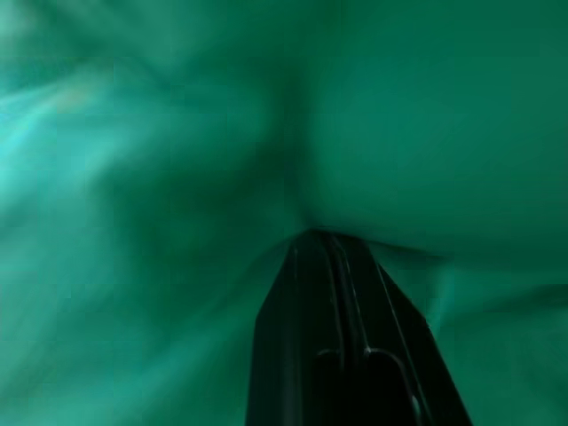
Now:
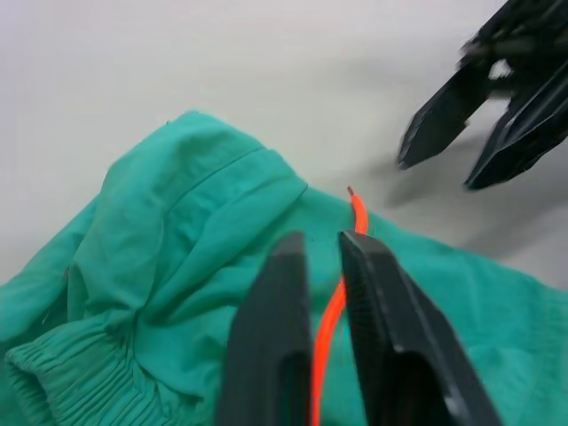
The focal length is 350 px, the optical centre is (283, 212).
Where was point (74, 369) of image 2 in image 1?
out of view
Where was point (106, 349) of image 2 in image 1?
out of view
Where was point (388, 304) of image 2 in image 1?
on the gripper
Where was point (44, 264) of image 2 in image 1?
out of view
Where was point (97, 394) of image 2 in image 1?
out of view
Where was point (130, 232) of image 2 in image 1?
out of view
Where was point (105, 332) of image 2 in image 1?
out of view
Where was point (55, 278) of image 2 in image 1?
out of view
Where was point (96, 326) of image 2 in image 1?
out of view
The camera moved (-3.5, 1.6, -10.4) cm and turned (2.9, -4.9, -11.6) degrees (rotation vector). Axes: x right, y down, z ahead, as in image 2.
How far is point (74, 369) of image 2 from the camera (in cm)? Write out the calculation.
Match in image 1: out of view, so can't triangulate
Estimated depth ≈ 12.8 cm
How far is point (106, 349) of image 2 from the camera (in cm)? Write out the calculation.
Match in image 1: out of view, so can't triangulate
Estimated depth ≈ 13.9 cm
